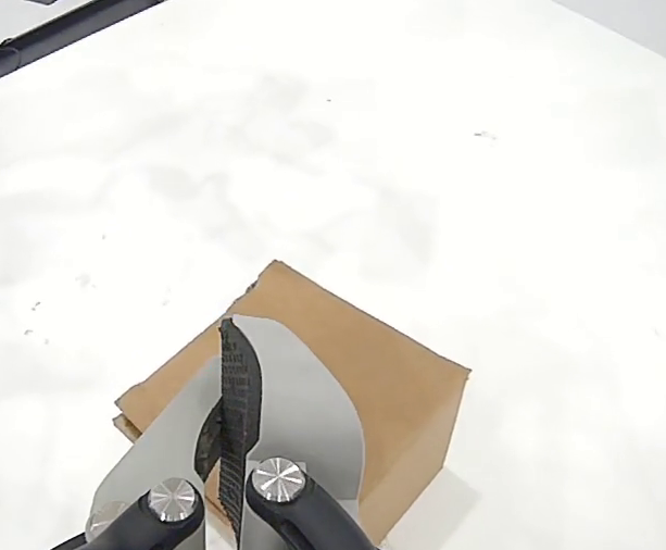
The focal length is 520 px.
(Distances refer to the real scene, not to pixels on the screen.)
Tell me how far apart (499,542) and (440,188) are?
0.661 feet

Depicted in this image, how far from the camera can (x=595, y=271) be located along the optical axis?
0.912 feet

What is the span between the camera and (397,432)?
0.15 meters

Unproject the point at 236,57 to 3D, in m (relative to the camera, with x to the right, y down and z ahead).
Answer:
(-0.089, -0.187, 0.468)

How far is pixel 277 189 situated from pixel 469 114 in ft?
0.45

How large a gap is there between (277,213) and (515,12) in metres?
0.27

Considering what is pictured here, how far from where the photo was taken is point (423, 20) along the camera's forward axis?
46.0cm

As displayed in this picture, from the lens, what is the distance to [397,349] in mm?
162

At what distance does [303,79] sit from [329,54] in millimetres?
38

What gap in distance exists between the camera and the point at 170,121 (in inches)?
16.55

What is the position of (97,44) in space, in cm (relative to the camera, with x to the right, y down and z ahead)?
(-24.5, -23.6, 52.9)

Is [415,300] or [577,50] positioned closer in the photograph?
[415,300]

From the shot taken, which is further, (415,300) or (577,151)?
(577,151)

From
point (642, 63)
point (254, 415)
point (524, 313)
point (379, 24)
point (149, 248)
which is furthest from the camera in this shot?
point (379, 24)

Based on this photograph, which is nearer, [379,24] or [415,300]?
[415,300]

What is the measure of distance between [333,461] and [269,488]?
0.051ft

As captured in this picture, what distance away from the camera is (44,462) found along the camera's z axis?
23.6cm

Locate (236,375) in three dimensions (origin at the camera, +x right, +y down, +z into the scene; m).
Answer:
(-0.021, 0.021, 0.103)

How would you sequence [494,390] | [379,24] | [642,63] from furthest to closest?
[379,24]
[642,63]
[494,390]

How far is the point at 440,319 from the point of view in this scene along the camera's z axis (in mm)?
269

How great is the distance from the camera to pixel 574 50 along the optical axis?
404mm

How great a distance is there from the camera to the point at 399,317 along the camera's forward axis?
0.27 m

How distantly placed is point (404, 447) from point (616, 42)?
369 mm
